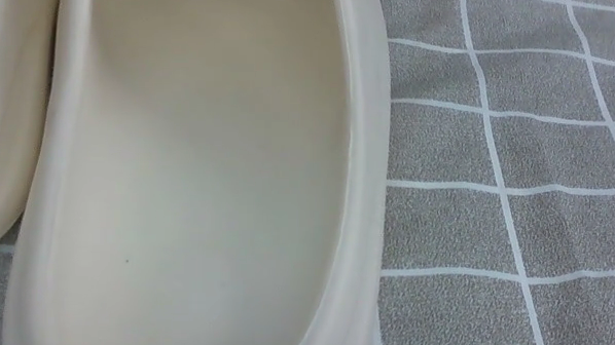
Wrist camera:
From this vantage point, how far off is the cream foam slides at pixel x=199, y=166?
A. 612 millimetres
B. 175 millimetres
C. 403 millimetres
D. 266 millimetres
D.
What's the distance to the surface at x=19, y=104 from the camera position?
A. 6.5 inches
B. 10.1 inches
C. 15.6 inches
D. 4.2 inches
B.
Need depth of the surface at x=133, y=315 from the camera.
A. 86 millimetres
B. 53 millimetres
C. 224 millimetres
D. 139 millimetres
C.
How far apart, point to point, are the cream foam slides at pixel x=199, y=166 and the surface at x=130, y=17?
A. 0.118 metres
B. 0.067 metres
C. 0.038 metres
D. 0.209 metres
B.
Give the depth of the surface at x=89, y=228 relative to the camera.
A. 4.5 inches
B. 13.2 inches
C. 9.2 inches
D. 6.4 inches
C.
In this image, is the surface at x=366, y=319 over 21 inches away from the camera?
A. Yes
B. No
B.
